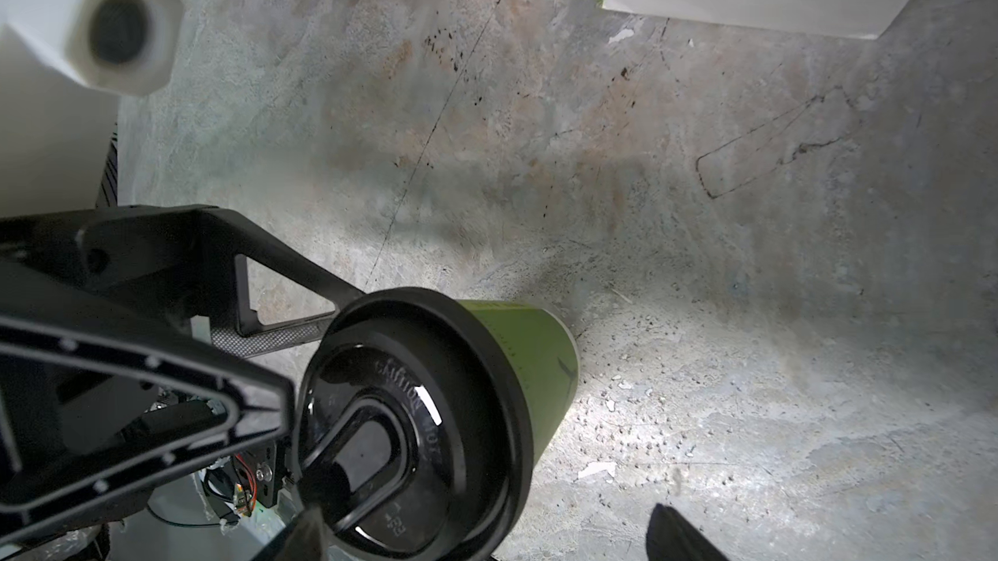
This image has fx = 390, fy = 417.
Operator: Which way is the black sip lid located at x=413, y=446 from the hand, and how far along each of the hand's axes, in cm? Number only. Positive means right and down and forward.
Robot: (-1.8, -0.9, 1.7)
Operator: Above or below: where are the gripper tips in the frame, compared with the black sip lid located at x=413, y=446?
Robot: below
